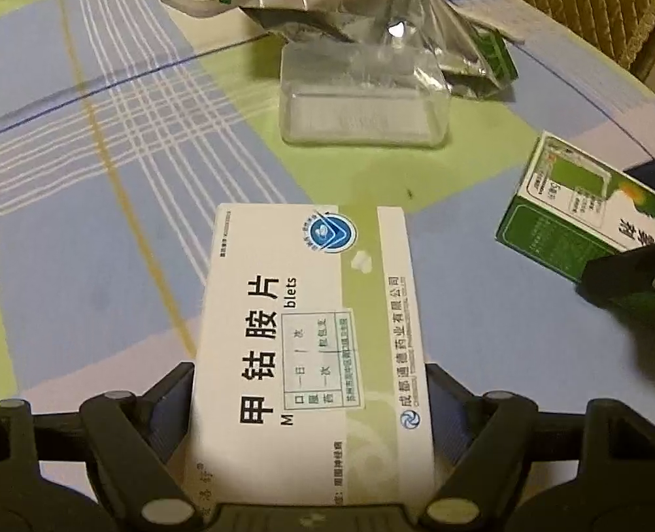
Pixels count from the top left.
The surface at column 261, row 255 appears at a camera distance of 16.1cm.
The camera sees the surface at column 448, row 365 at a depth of 17.6cm.
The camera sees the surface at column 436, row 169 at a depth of 23.7cm.
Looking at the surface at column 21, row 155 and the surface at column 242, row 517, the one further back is the surface at column 21, row 155.
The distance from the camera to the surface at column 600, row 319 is 19.0cm.
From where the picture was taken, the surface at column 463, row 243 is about 21.1cm away.
